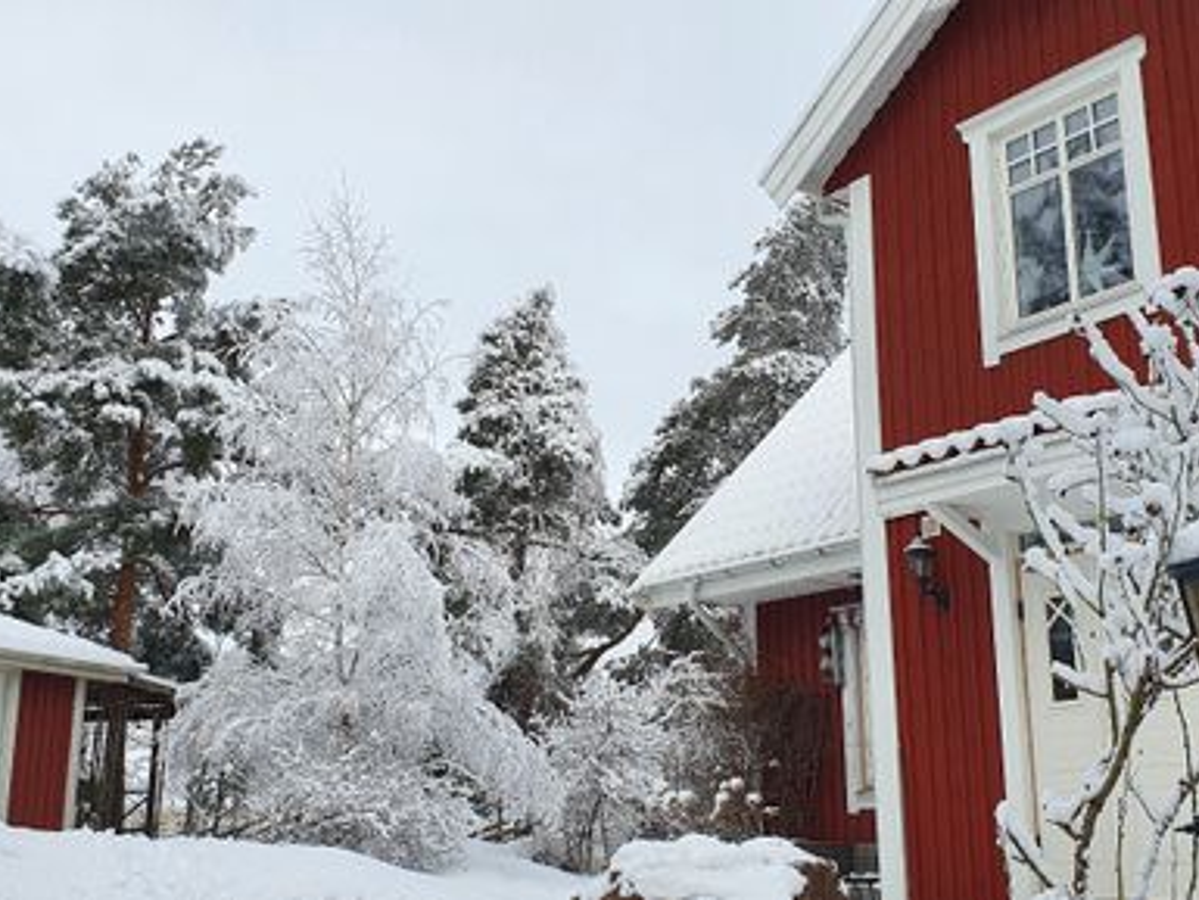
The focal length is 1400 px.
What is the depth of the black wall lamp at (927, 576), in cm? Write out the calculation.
Endpoints: (919, 533), (941, 610)
Actual span ≈ 41.4 cm
Apparent span = √((941 − 919)² + (610 − 533)²) = 80 px
Depth = focal length × actual span ÷ apparent span = 1400 × 41.4 ÷ 80 = 724.5 cm
